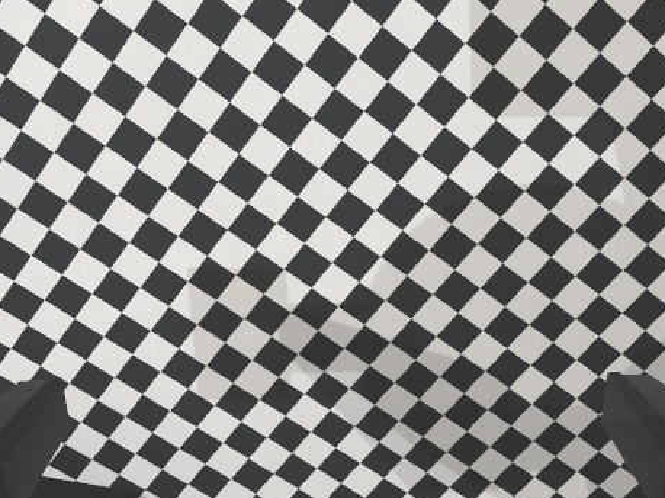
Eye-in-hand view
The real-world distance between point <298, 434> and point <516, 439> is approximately 6 cm.
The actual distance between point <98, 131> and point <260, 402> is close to 8 cm.
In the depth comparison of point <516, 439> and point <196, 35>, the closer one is point <196, 35>.
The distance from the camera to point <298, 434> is 19 cm.
